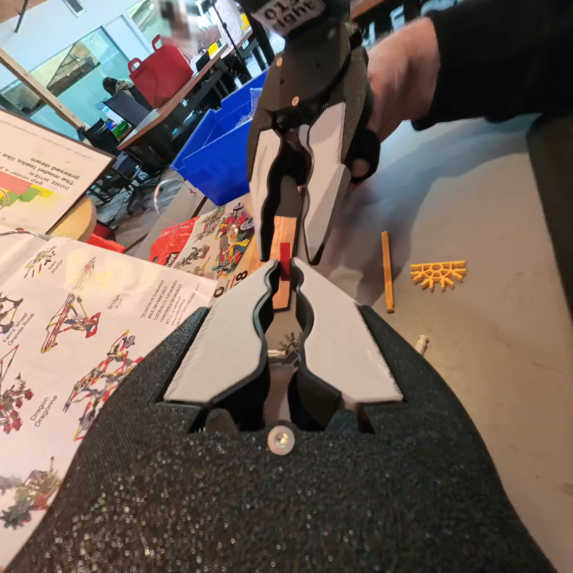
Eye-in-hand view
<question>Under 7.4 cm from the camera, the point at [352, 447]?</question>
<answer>Yes.</answer>
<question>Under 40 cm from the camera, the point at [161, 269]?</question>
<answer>Yes.</answer>
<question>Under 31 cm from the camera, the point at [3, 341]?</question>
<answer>Yes.</answer>
